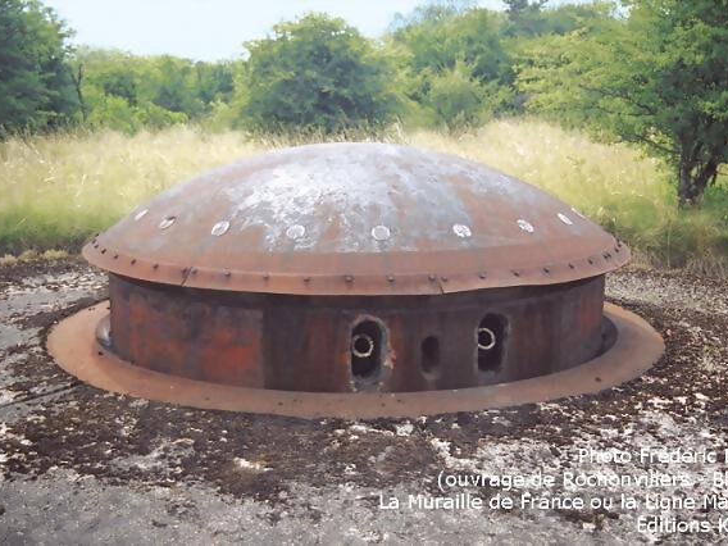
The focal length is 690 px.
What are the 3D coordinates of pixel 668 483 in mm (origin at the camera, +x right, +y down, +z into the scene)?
(1314, 910, 2957)

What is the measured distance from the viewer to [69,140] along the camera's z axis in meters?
13.5

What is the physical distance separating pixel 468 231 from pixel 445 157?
1.07m

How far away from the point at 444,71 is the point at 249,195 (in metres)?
23.5

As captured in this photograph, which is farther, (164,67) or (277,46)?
(164,67)

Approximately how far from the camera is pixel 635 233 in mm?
8243

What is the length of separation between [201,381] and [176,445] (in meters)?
0.69

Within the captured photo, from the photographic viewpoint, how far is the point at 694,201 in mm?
9037

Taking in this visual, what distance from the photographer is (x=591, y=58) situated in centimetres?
934

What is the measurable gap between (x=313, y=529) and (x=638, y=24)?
8320 millimetres

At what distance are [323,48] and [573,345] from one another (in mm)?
16019

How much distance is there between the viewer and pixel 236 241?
3.80 metres

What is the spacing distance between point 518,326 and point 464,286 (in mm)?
542

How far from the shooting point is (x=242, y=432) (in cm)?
335

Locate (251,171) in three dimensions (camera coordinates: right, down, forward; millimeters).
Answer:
(-728, -662, 4493)

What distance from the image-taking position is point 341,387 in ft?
12.2

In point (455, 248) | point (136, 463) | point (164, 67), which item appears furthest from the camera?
point (164, 67)

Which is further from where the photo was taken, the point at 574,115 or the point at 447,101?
the point at 447,101

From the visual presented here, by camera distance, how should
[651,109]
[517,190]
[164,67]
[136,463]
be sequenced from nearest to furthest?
1. [136,463]
2. [517,190]
3. [651,109]
4. [164,67]

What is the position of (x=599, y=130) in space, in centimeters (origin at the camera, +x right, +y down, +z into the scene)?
(332, -202, 968)

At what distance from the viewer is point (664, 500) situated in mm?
2825

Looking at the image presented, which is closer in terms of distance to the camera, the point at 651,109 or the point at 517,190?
the point at 517,190

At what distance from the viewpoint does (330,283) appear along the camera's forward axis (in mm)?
3521
